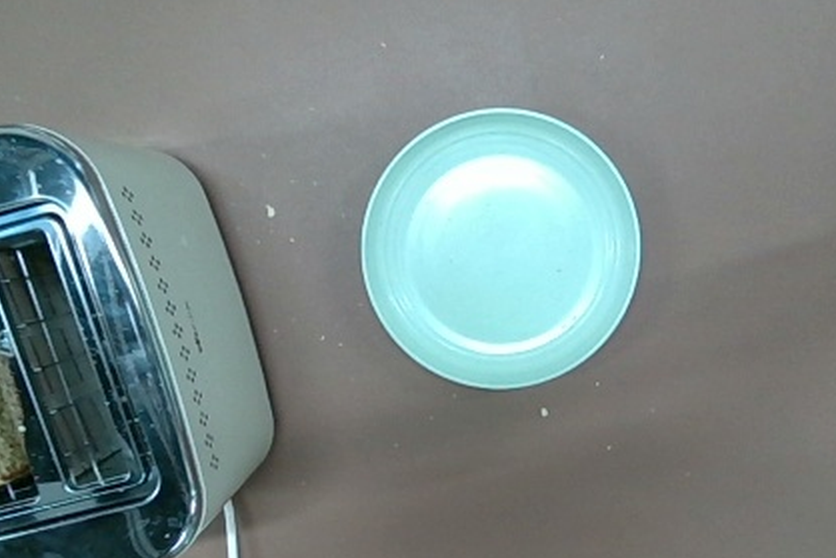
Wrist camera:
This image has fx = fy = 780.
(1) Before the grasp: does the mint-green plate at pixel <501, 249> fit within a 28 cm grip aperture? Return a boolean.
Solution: True
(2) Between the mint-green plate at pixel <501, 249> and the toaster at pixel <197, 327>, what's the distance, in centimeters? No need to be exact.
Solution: 22 cm
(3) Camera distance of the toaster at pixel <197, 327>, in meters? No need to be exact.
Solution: 0.47 m
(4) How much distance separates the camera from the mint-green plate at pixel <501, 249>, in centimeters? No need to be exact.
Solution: 57 cm
